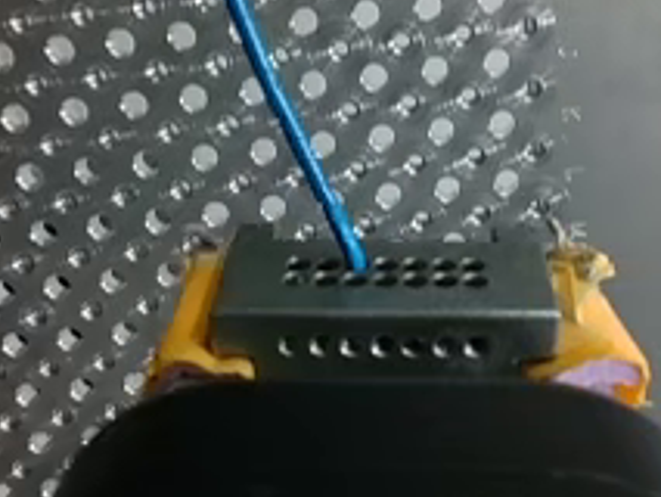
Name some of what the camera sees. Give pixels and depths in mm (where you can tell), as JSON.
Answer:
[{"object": "black connector", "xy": [380, 290], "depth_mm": 129}, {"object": "blue cable", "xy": [271, 79]}]

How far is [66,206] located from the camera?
32.7 centimetres

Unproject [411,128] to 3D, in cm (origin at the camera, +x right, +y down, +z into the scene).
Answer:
(2.7, -4.0, 30.5)

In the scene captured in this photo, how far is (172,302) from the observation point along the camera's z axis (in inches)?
13.13

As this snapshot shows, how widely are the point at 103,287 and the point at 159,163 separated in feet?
0.17

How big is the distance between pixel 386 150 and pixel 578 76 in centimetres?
6.7

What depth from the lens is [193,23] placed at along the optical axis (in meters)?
0.30

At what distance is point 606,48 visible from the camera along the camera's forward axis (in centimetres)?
29.1

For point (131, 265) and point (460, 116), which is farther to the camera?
point (131, 265)

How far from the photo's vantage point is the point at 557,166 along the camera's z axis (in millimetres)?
305

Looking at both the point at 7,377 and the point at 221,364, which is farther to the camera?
the point at 7,377

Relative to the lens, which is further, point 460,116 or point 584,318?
point 460,116

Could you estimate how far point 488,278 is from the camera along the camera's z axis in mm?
130

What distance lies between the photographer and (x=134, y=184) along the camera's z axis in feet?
1.05

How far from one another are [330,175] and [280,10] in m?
0.06

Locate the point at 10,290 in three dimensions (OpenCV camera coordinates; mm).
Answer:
(-114, 15, 340)

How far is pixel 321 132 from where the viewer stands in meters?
0.31

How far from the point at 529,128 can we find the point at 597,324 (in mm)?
178
